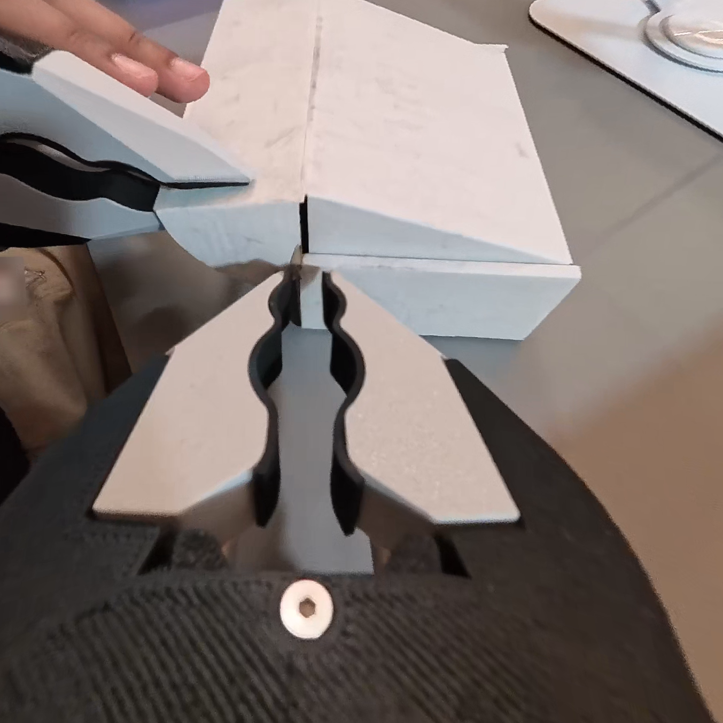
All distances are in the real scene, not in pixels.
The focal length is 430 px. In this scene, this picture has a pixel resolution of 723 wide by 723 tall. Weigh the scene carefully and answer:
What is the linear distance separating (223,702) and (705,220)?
1.036ft

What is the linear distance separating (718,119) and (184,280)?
1.158 ft

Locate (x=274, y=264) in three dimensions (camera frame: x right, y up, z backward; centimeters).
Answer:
(-3.4, 3.8, -15.4)

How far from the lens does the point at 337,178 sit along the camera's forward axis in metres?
0.137

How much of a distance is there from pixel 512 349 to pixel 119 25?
0.205m

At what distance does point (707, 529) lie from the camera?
189mm

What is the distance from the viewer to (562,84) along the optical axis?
30.6 cm

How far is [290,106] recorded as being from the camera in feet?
0.483

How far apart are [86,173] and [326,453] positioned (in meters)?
0.141

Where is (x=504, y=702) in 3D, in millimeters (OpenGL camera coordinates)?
(13, -33, -50)

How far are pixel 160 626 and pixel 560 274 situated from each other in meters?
0.158

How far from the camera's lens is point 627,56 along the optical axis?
321 mm

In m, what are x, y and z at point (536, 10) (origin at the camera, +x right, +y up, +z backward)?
(0.140, 0.293, -0.342)

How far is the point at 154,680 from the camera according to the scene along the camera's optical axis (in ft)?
0.152

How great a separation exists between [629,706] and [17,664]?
0.205 ft

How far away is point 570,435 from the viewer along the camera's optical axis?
0.649 ft

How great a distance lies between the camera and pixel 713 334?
0.227 meters

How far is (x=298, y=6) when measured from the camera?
0.174 meters
